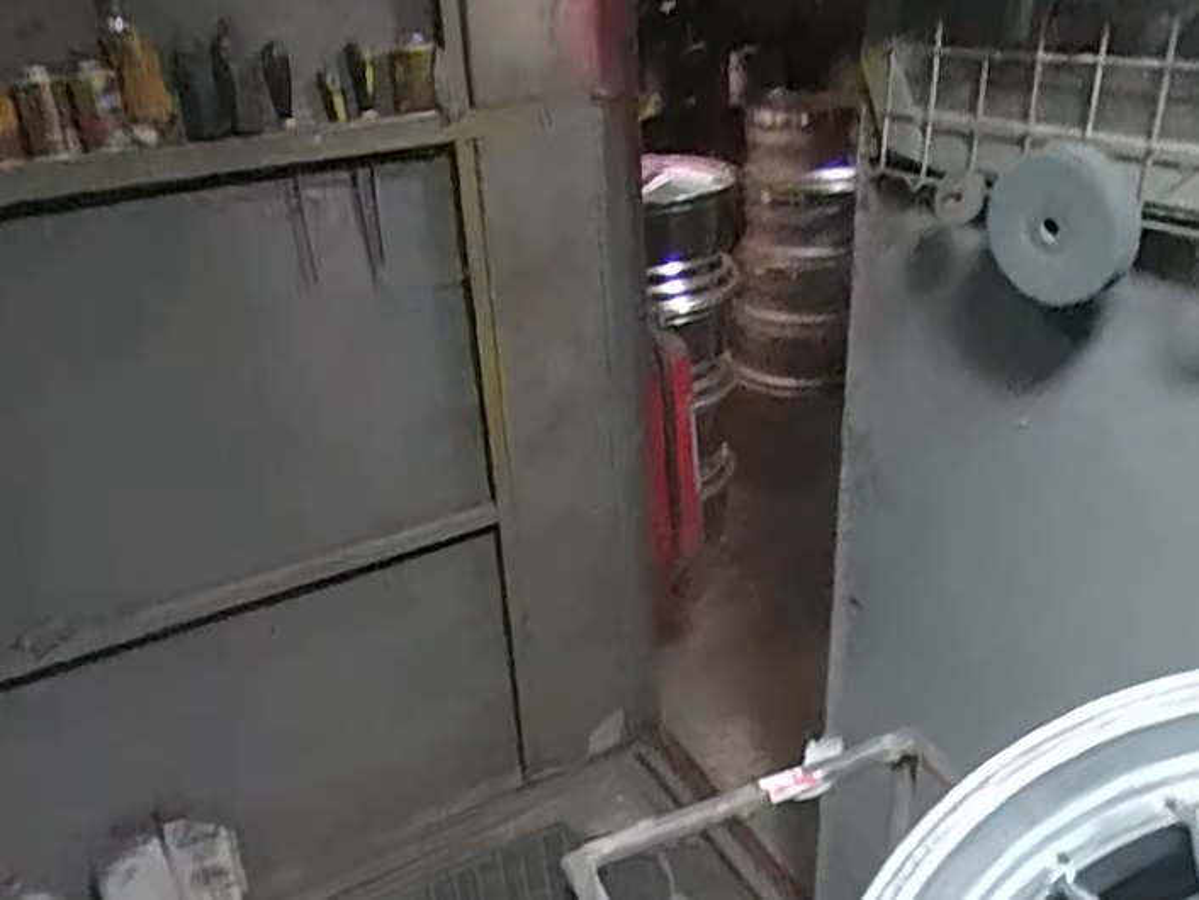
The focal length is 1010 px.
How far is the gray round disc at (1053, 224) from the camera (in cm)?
76.6
